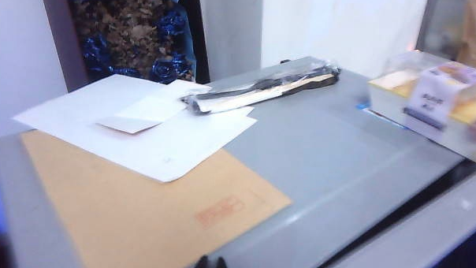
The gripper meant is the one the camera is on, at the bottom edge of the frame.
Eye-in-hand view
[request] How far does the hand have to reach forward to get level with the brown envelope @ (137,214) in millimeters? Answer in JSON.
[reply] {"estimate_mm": 127}
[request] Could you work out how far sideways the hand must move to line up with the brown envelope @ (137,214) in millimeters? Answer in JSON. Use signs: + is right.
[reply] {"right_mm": -71}
